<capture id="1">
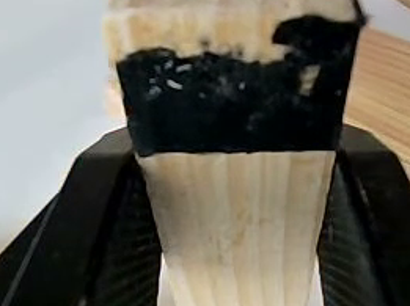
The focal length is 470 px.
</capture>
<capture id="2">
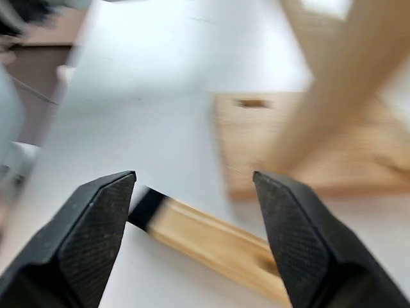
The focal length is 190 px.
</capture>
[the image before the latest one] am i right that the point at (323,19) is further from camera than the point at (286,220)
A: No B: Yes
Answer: A
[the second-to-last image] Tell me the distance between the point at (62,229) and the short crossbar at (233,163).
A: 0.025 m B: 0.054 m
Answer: A
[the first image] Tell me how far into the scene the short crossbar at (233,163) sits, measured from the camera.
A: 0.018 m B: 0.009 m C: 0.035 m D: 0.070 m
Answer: D
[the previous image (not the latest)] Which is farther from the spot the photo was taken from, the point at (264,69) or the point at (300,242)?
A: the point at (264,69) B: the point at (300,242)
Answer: B
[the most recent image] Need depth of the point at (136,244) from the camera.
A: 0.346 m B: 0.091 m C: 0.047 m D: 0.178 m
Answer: D
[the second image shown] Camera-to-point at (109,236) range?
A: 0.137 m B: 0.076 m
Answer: B
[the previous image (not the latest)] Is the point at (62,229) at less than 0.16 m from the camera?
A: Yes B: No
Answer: A
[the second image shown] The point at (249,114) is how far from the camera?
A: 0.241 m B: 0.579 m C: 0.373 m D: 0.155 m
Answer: A
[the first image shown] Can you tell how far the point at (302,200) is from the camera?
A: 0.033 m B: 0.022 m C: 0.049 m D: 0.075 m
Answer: D
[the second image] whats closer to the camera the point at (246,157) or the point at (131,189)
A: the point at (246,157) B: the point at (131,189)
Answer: B
